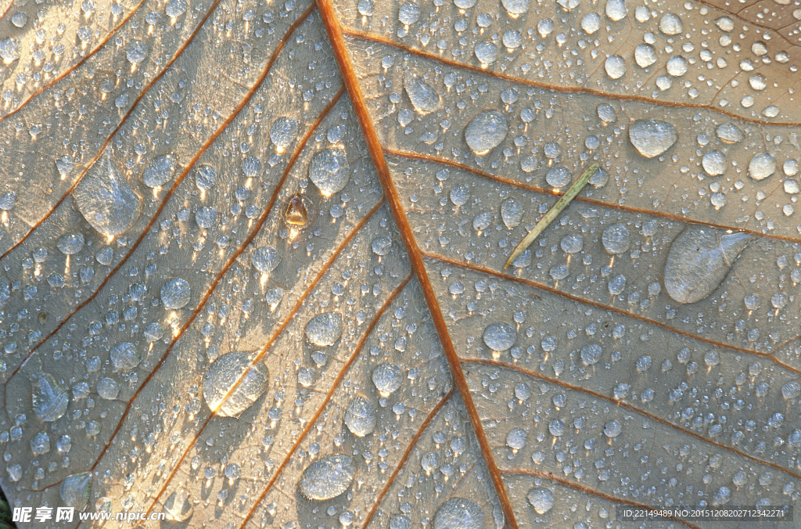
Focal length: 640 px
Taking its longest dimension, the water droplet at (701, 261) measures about one centimetre.
